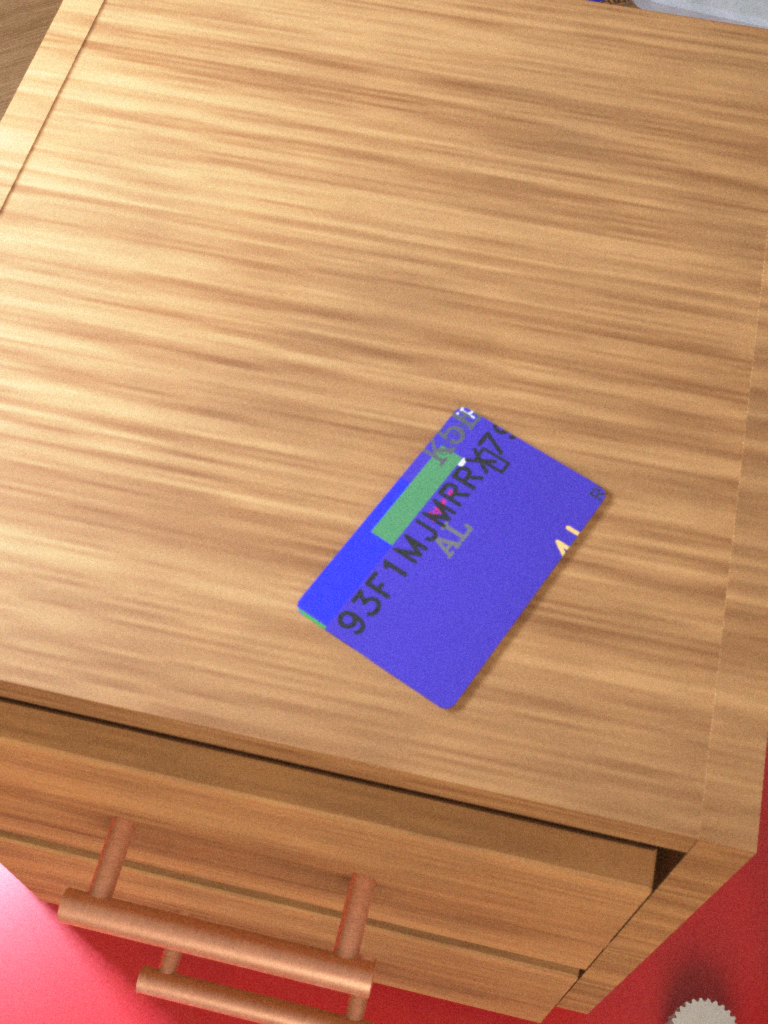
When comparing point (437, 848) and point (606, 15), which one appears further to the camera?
point (606, 15)

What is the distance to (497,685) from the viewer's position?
1.166 feet

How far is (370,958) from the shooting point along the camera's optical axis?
53.5cm

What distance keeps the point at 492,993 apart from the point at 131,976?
18.0cm

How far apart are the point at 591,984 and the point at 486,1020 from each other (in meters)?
0.09

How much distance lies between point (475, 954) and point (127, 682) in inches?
7.93

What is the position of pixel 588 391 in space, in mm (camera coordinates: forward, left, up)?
(403, -65, 38)

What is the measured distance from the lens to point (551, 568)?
0.37 m

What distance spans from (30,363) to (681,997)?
42.7cm

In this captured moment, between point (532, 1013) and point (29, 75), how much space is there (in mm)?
442

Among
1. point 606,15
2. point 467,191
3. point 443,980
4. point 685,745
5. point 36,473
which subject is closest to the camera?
point 685,745

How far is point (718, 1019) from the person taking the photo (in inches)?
23.08

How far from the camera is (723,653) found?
0.36 meters

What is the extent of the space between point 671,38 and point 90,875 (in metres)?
0.40

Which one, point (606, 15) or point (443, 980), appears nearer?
point (606, 15)

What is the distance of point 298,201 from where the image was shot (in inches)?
17.34

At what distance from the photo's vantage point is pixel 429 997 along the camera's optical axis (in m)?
0.61

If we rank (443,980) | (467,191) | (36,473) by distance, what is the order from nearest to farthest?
1. (36,473)
2. (467,191)
3. (443,980)

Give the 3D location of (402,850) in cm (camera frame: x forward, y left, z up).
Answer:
(36.9, -0.5, -9.8)

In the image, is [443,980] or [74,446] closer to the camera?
[74,446]

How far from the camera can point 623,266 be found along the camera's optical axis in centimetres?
42.7

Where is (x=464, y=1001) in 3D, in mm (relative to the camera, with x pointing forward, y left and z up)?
(582, -37, -223)

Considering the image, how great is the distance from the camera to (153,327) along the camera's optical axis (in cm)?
41.4
